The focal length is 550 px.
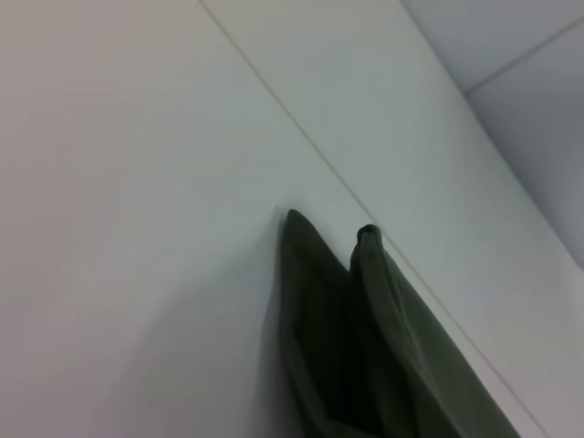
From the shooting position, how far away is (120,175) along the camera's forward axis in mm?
215

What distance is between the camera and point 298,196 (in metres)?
0.317

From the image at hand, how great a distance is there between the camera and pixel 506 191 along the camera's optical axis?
0.769 meters

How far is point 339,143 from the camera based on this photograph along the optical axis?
39.9 cm

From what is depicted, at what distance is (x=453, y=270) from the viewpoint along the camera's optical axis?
454 mm

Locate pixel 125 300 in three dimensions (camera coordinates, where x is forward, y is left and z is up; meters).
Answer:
(0.188, 0.054, -0.026)

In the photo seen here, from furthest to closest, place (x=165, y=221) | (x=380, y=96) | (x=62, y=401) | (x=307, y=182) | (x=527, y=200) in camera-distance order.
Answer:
1. (x=527, y=200)
2. (x=380, y=96)
3. (x=307, y=182)
4. (x=165, y=221)
5. (x=62, y=401)

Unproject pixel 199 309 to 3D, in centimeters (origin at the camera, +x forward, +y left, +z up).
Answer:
(21.2, 3.3, -3.3)

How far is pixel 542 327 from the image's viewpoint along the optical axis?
578 mm

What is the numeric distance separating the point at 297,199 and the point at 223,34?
116mm

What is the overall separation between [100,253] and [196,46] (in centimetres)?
16.2

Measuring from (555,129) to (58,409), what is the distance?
889mm

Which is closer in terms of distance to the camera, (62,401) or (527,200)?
(62,401)

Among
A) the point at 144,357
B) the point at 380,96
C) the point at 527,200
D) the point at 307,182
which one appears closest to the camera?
the point at 144,357

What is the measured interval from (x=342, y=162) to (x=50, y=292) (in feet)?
0.830

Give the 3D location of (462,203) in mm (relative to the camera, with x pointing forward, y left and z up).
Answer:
(572, -180, 20)

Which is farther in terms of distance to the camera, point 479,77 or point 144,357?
point 479,77

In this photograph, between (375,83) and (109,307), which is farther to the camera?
(375,83)

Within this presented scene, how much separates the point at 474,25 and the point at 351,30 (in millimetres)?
347

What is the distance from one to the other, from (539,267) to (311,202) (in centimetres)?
49.3

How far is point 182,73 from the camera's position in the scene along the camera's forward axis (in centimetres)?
28.5

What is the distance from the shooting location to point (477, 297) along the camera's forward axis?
469mm

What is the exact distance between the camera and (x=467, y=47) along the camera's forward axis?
845 millimetres
